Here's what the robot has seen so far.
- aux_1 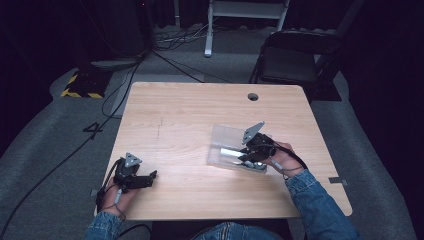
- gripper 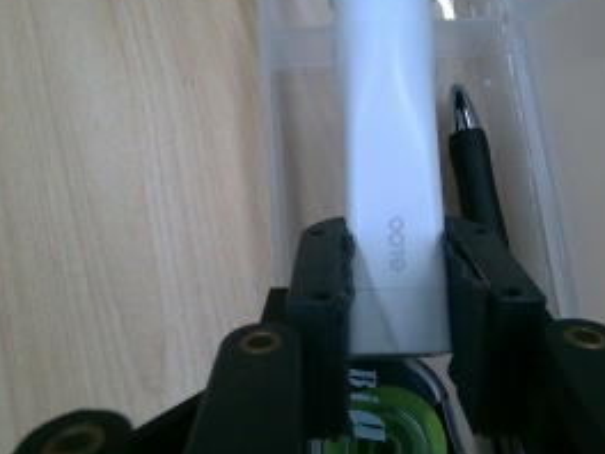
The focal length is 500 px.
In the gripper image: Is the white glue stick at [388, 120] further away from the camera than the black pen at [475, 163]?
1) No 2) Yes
1
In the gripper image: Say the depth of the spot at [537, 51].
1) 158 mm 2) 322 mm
1
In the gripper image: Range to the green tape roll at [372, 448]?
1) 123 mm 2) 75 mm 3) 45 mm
1
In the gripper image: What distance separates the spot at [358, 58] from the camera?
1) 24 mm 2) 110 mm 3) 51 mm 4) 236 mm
2
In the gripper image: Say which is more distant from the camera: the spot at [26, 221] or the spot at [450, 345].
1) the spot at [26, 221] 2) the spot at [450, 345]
1
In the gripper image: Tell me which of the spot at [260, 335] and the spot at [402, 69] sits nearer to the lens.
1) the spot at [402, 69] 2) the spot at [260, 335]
2
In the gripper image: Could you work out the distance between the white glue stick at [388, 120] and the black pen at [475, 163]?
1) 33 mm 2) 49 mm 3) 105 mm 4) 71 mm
2
